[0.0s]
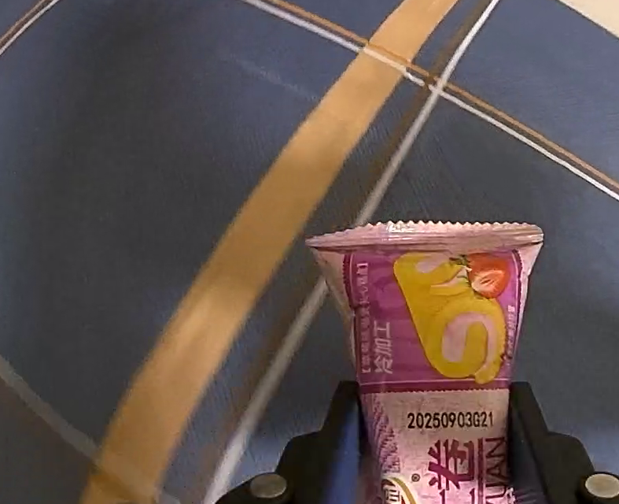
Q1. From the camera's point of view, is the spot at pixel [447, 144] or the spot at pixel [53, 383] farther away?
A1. The spot at pixel [447, 144].

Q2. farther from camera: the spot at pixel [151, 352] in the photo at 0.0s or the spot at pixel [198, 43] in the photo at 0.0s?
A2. The spot at pixel [198, 43] in the photo at 0.0s.

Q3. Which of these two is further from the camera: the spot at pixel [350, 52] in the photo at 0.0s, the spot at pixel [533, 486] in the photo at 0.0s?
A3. The spot at pixel [350, 52] in the photo at 0.0s.

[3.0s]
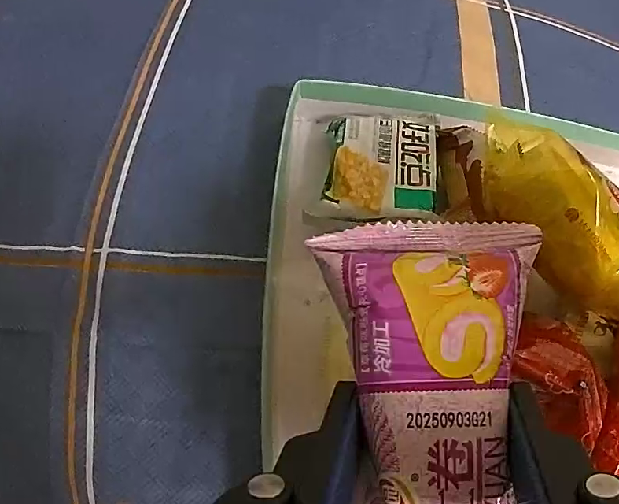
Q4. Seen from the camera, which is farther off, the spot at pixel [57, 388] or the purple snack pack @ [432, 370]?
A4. The spot at pixel [57, 388].

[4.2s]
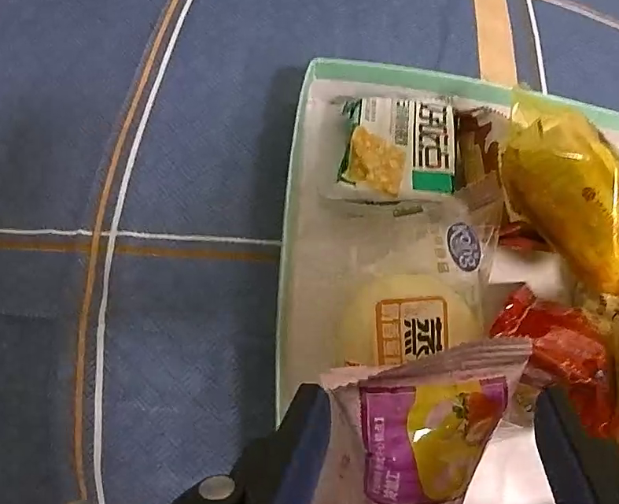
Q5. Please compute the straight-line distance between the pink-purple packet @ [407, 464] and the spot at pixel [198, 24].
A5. 26.6 cm.

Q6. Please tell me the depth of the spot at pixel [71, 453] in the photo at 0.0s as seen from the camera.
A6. 15.5 cm.

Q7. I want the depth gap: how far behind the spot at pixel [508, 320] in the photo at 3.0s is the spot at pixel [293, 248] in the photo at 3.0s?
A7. 11.9 cm.

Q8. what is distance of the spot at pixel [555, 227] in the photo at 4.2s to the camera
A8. 18.5 cm.

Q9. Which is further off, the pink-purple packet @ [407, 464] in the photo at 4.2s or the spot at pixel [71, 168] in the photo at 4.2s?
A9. The spot at pixel [71, 168] in the photo at 4.2s.

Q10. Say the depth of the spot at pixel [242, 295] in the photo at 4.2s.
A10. 21.4 cm.

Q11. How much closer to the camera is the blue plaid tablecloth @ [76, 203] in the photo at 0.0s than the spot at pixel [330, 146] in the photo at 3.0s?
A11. 4.5 cm.

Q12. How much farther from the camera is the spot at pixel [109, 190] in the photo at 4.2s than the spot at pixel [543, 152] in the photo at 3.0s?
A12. 4.9 cm.

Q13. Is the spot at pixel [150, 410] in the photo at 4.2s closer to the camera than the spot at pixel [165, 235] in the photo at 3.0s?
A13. Yes.

